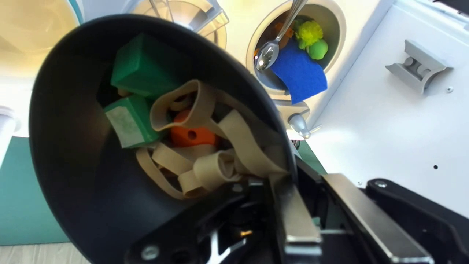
Input: Is the blue cloth's width bigger than 13cm?
A) Yes
B) No
Output: B) No
Input: For this image, determine the depth of the black bowl.
A) 84cm
B) 32cm
C) 20cm
D) 52cm
Output: C) 20cm
Input: What is the longest measurement of the blue cloth?
A) 17cm
B) 32cm
C) 60cm
D) 9cm
Output: D) 9cm
Input: Estimate depth: the silver spoon.
A) 7cm
B) 42cm
C) 13cm
D) 23cm
Output: B) 42cm
